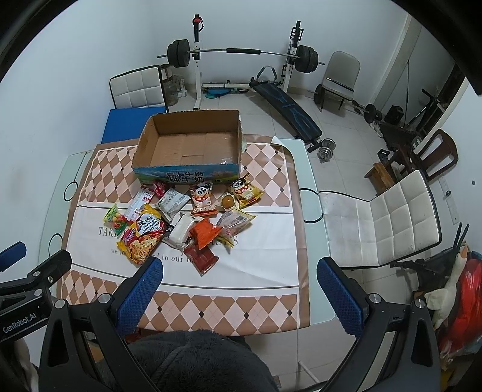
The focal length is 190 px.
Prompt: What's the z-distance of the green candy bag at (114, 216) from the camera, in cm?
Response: In camera coordinates, the green candy bag at (114, 216) has a depth of 52.1 centimetres.

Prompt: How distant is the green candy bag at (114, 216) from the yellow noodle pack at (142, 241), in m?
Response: Measured in 3D, the distance from the yellow noodle pack at (142, 241) to the green candy bag at (114, 216) is 0.154 metres.

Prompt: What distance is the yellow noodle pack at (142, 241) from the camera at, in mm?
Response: The yellow noodle pack at (142, 241) appears at a camera distance of 494 millimetres.

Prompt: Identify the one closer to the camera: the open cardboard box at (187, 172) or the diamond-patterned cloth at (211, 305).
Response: For the open cardboard box at (187, 172) versus the diamond-patterned cloth at (211, 305), closer to the camera is the diamond-patterned cloth.

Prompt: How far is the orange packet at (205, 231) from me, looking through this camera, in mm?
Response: The orange packet at (205, 231) lies at roughly 507 millimetres from the camera.

